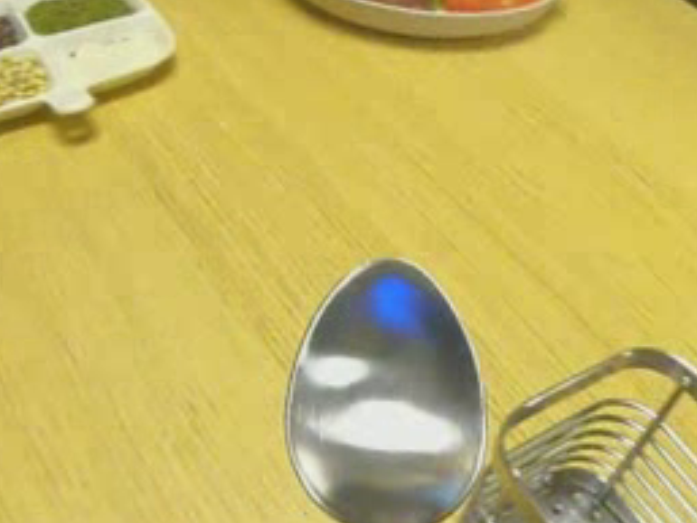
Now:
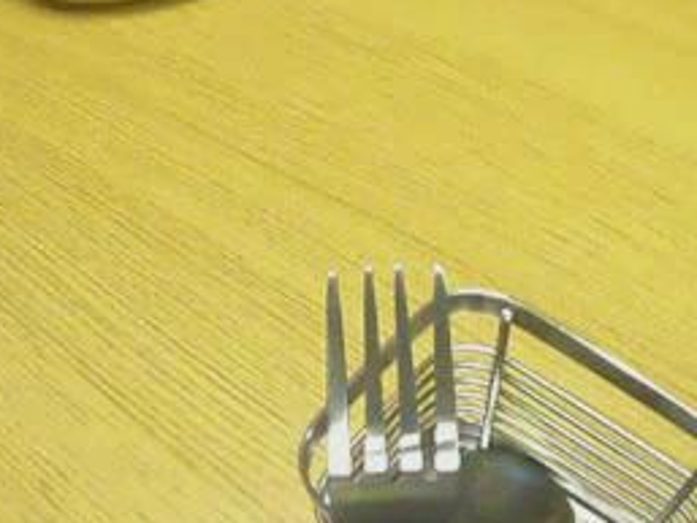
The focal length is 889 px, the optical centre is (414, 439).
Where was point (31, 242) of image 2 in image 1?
[244, 207]
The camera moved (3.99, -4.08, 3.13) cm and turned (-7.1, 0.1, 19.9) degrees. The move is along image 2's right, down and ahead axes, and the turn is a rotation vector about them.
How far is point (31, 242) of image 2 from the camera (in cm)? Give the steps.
Same point in image 1: (244, 207)
Lens distortion: too large to triangulate
Depth by eye ≈ 35.8 cm
